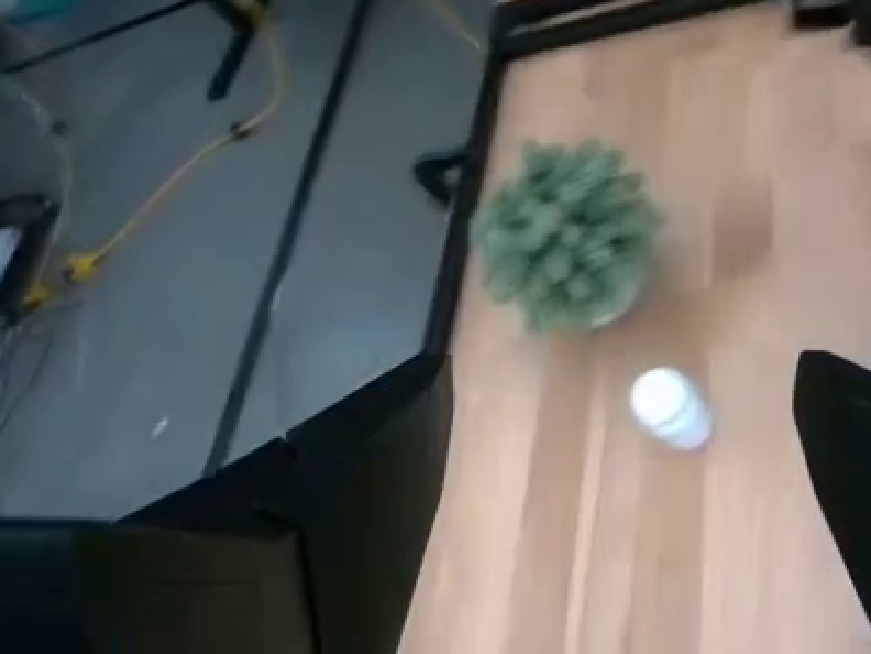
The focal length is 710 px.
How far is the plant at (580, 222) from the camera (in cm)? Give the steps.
Actual span ≈ 12.8 cm
Edge pixels: (522, 302), (622, 166)
Span in the image = √((622 - 522)² + (302 - 166)²) = 169 px
Depth = focal length · actual span / span in the image = 710 · 12.8 / 169 = 53.8 cm
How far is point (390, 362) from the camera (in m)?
1.956
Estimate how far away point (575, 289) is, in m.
0.525
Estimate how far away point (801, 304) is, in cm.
55.1
